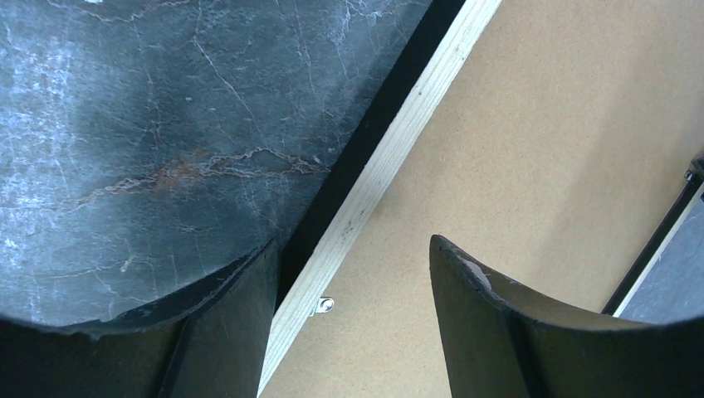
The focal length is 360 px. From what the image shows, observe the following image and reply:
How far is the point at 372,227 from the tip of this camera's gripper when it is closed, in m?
0.02

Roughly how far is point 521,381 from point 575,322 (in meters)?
0.01

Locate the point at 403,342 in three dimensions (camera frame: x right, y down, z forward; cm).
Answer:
(2.6, 8.0, 20.3)

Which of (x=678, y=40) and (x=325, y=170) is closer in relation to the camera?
(x=325, y=170)

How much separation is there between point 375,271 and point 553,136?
127mm

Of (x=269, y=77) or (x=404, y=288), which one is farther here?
(x=404, y=288)

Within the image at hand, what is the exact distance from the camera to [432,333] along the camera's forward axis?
0.691 ft

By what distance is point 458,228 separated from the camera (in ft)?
0.62

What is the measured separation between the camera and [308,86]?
0.442 feet

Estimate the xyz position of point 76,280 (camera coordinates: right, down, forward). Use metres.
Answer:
(-0.095, 0.027, 0.120)

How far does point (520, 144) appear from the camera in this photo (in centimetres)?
19.0

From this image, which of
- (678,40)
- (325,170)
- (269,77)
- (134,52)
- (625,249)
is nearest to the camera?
(134,52)

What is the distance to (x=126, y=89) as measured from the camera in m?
0.11

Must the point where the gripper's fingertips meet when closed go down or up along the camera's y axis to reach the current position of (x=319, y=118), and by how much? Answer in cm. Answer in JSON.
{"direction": "up", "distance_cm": 5.1}

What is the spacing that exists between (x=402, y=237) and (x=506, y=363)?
10.2 cm

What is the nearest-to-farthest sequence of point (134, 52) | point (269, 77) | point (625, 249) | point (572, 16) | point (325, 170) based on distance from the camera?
point (134, 52)
point (269, 77)
point (325, 170)
point (572, 16)
point (625, 249)

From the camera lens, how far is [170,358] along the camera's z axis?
0.06 m

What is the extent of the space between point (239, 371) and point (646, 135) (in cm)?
29.8

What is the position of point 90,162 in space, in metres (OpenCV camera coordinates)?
(-0.083, -0.012, 0.111)

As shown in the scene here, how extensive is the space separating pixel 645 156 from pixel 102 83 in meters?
0.33

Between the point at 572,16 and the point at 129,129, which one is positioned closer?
the point at 129,129

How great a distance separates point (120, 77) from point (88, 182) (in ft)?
0.11

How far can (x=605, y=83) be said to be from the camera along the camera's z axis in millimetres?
208

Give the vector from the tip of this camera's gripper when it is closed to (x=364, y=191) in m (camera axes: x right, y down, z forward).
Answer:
(0.004, -0.022, -0.006)

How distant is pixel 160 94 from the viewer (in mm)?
113

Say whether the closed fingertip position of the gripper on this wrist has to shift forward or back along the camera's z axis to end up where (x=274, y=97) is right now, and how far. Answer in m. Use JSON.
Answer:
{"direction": "back", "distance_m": 0.019}

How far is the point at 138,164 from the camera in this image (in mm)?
117
